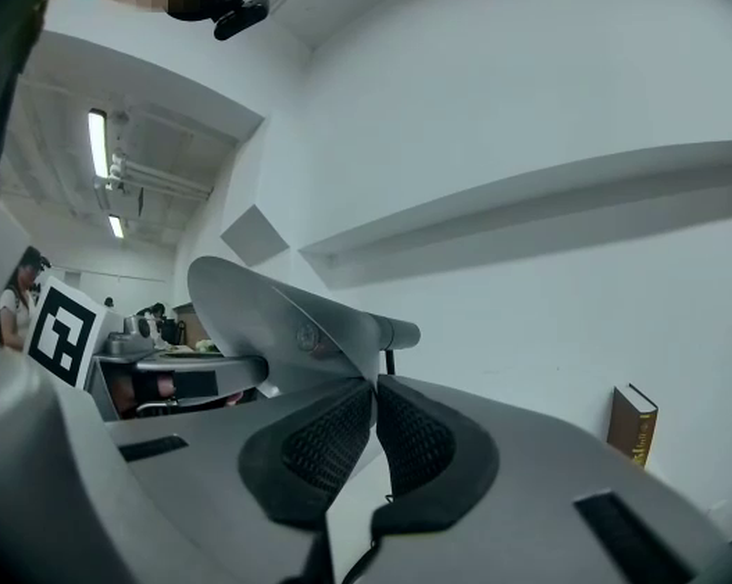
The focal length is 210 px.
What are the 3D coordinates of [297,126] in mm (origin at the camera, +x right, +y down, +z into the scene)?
(-335, -774, 802)

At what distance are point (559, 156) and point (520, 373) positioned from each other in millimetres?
516

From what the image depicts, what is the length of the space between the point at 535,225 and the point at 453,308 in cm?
32.0

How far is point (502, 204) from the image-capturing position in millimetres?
469

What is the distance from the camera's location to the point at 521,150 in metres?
0.322

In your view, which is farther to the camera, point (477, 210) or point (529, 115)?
point (477, 210)

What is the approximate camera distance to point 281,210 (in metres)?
0.720

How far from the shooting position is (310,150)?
77.8 cm

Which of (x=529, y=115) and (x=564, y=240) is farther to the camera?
(x=564, y=240)

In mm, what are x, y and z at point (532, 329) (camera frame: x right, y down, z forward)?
(413, 102, 435)

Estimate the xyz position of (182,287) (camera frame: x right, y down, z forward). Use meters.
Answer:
(-3.137, -0.013, 2.985)

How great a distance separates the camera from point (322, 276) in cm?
84.4

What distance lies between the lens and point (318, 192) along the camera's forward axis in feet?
2.329

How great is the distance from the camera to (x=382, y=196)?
0.539 meters

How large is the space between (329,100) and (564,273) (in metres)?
1.132

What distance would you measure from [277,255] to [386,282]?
45.4cm

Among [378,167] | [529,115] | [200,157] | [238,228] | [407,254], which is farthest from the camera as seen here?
[200,157]

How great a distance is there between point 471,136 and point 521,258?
334 millimetres

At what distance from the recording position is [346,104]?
0.667 metres

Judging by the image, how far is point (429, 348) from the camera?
23.59 inches

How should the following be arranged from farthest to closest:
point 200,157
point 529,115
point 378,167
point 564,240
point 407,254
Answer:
point 200,157 → point 407,254 → point 378,167 → point 564,240 → point 529,115

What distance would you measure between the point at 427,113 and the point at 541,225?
444mm
